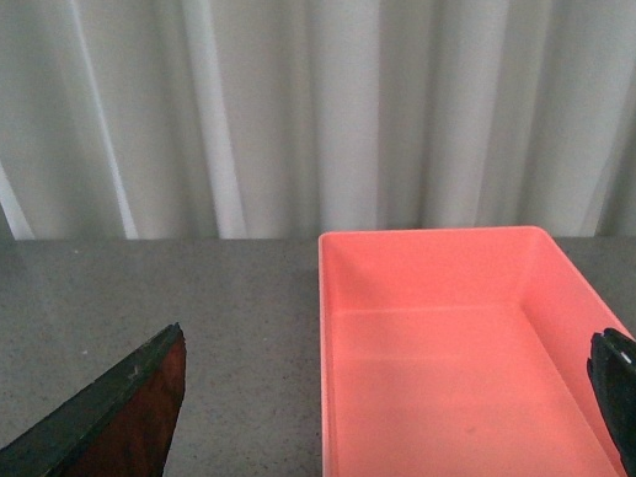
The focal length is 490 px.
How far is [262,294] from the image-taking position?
23.74 inches

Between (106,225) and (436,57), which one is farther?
(106,225)

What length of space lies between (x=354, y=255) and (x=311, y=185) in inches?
8.76

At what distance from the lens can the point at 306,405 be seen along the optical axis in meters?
0.456

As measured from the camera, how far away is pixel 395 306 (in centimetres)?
56.3

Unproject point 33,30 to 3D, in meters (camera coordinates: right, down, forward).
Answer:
(-0.350, -0.258, 0.611)

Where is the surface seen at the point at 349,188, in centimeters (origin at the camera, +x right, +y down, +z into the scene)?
(4.5, -6.9, 67.9)

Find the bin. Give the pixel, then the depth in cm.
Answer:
[464, 360], 49.1 cm

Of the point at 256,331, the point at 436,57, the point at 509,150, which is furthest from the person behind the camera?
the point at 509,150

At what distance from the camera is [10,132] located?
0.653m

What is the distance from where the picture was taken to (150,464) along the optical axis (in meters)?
0.088

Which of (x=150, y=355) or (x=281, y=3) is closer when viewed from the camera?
(x=150, y=355)

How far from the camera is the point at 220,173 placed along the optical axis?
67.5cm

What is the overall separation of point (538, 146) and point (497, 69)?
0.162 metres

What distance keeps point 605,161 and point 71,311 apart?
0.698 m

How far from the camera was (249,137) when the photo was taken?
2.107 feet

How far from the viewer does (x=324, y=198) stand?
711 mm

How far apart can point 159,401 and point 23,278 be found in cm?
66.1
